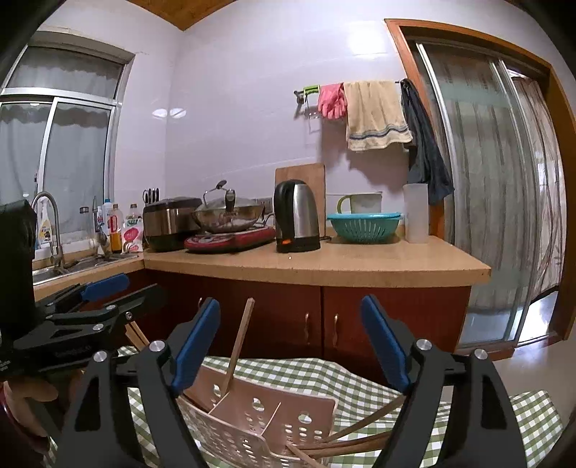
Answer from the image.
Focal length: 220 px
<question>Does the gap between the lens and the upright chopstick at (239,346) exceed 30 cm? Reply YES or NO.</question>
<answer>NO</answer>
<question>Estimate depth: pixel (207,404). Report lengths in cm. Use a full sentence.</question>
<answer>From the viewpoint of this photo, pixel (207,404) is 23.4 cm away.</answer>
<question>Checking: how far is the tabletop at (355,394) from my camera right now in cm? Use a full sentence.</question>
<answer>By my estimate, the tabletop at (355,394) is 36.8 cm from the camera.</answer>
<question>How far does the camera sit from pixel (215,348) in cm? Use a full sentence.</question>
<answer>The distance from the camera to pixel (215,348) comes out to 67.8 cm.</answer>
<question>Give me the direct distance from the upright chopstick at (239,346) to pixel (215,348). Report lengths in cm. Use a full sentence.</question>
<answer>The estimated distance from pixel (215,348) to the upright chopstick at (239,346) is 57.4 cm.</answer>
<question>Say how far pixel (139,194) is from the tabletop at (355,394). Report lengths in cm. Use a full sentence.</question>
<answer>A string stretched from pixel (139,194) to the tabletop at (355,394) would measure 160.5 cm.</answer>
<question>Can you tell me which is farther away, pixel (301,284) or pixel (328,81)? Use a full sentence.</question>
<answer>Of the two, pixel (301,284) and pixel (328,81), the farther is pixel (328,81).</answer>
